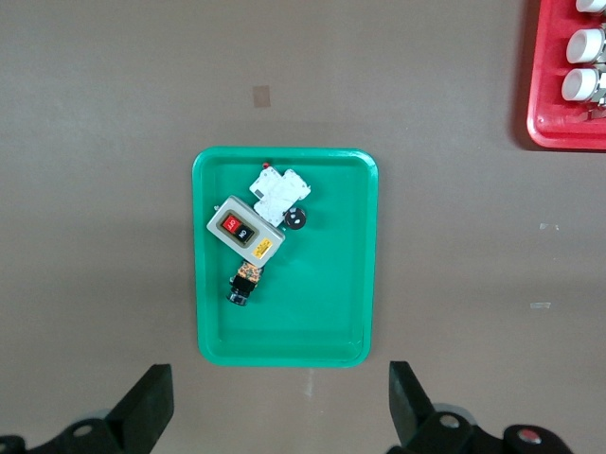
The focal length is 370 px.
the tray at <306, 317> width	0.26 metres
